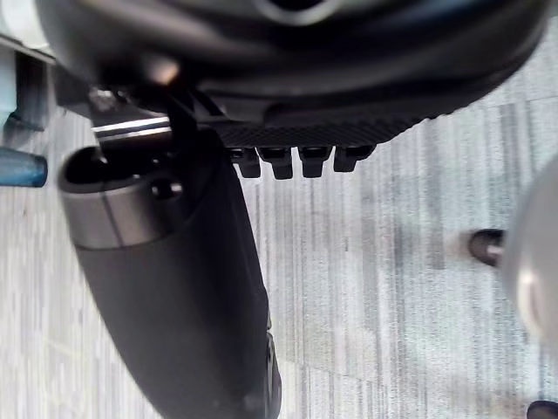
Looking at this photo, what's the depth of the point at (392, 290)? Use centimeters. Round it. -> The point at (392, 290) sits 56 centimeters from the camera.
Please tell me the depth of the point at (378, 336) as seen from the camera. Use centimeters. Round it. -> From where the picture was taken, the point at (378, 336) is about 57 centimeters away.
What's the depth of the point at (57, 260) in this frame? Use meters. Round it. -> From the viewpoint of this photo, the point at (57, 260) is 1.29 meters away.
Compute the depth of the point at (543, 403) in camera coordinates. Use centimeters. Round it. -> In camera coordinates, the point at (543, 403) has a depth of 44 centimeters.
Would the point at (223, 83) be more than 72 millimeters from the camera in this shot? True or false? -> false
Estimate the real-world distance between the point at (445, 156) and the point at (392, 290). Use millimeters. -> The real-world distance between the point at (445, 156) and the point at (392, 290) is approximately 292 millimeters.
